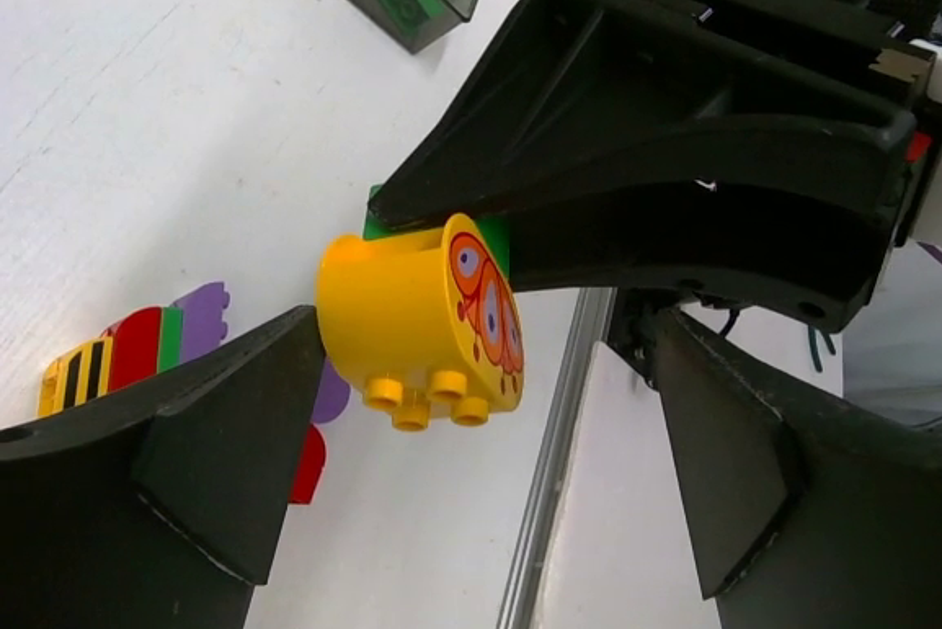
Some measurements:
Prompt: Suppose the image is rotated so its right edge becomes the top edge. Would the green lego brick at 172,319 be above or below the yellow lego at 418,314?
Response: below

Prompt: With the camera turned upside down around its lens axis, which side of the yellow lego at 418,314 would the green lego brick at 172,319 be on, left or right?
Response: right

